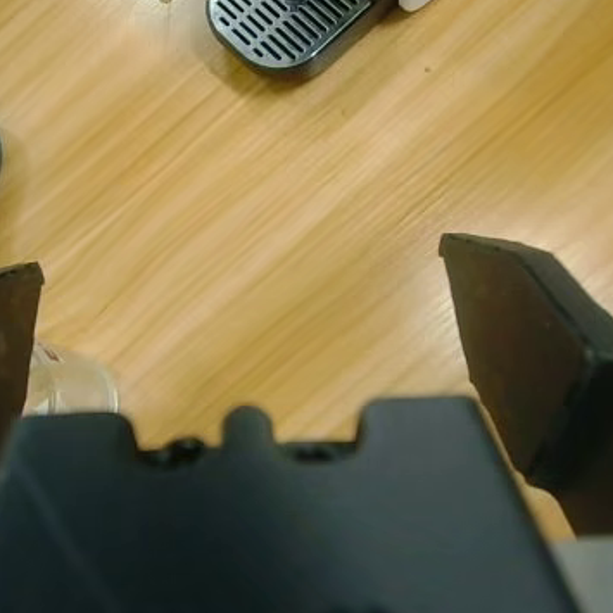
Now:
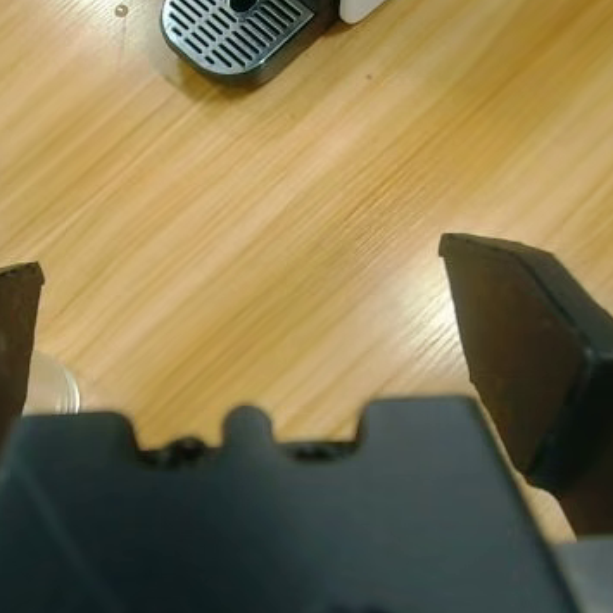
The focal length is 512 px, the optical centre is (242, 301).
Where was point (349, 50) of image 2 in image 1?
[407, 41]
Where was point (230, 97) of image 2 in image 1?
[278, 91]
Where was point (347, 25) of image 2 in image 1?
[406, 12]
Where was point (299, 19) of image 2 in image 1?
[355, 8]
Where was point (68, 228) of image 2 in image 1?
[108, 226]
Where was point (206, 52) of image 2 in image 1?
[254, 44]
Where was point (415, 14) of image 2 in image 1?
[480, 1]
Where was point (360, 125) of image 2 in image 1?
[415, 123]
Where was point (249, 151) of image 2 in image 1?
[296, 149]
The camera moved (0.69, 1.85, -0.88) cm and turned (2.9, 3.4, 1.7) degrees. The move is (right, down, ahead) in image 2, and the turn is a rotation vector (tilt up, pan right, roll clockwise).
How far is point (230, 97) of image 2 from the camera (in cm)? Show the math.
In image 1: (278, 91)
Lens distortion: small
Corrected for the turn = (278, 91) rotated by (-2.9, -3.4, -1.7) degrees = (241, 121)
Disparity in y = 121 - 97 = 24 px
Pixels from centre = 121 - 301 = -180 px
Depth = (focal length * move down - pixels from centre * move ahead) / disparity = (512 * 1.85 - (-180) * (-0.88)) / 24 = (947.2 - 158.4) / 24 = 788.8 / 24 = 32.9 cm
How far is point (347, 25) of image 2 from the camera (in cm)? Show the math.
In image 1: (406, 12)
Lens distortion: small
Corrected for the turn = (406, 12) rotated by (-2.9, -3.4, -1.7) degrees = (361, 46)
Disparity in y = 46 - 25 = 21 px
Pixels from centre = 46 - 301 = -255 px
Depth = (focal length * move down - pixels from centre * move ahead) / disparity = (512 * 1.85 - (-255) * (-0.88)) / 21 = (947.2 - 224.4) / 21 = 722.8 / 21 = 34.4 cm
